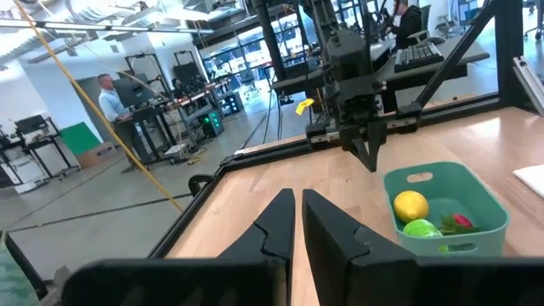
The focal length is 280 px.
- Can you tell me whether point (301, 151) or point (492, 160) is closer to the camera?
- Point (492, 160) is in front.
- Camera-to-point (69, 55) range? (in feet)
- The depth is 15.7 feet.
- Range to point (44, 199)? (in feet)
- Somewhere near 15.1 feet.
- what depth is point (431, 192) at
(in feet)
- Close to 1.3 feet.
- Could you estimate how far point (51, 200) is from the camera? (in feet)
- 14.6 feet.
